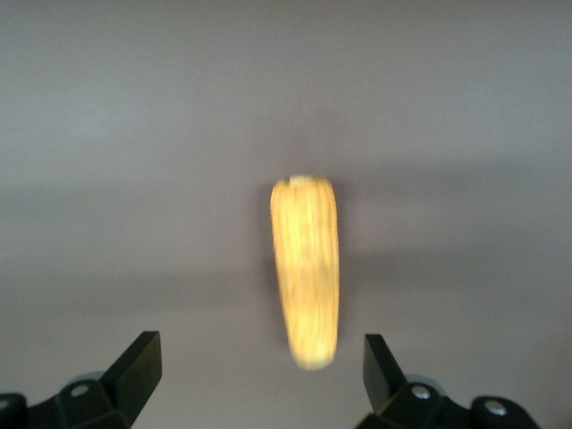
How far back from the lens is the corn at [306, 277], in mm? Answer: In camera coordinates, the corn at [306, 277] has a depth of 261 mm.
How far is point [480, 362] from where the picture was taken, in mm? Answer: Point [480, 362] sits 324 mm from the camera.
Point [173, 99] or point [97, 369]: which one is farther away from the camera? Answer: Comparing point [173, 99] with point [97, 369], the object at greater depth is point [97, 369].
depth from camera for point [340, 207]
Measure in mm. Answer: Point [340, 207] has a depth from the camera of 295 mm.
Q: distance between point [500, 259] and the corn at [306, 277], in mm? Answer: The real-world distance between point [500, 259] and the corn at [306, 277] is approximately 180 mm.
